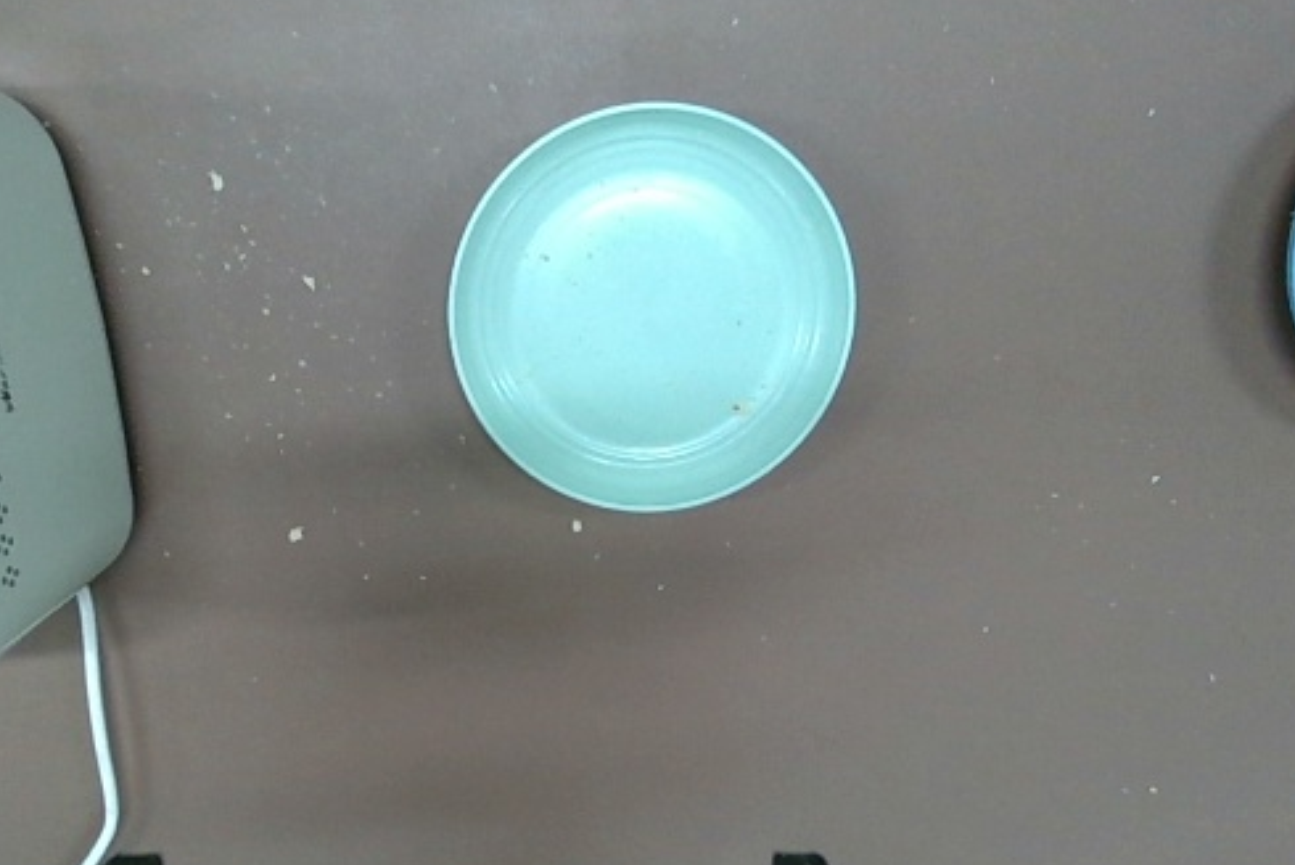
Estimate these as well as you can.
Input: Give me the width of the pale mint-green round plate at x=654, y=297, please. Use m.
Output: Looks like 0.20 m.
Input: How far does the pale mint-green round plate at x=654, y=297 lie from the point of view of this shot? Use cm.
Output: Its depth is about 52 cm.
